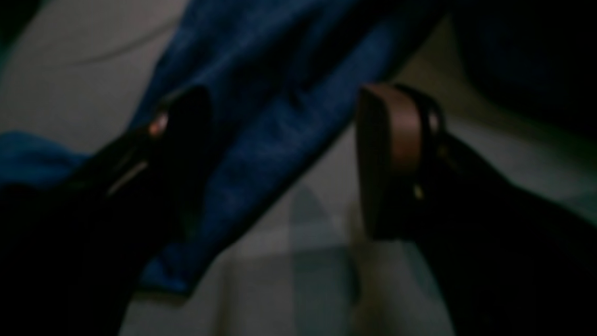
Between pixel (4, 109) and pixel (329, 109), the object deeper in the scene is pixel (4, 109).
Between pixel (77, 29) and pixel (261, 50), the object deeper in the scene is pixel (77, 29).
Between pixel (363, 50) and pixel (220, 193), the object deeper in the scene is pixel (220, 193).
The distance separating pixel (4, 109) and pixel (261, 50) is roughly 173 mm.
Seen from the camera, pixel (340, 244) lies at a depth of 136 mm.
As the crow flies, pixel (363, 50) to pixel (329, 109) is 26 mm.
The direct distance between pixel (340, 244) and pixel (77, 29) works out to 176 mm.
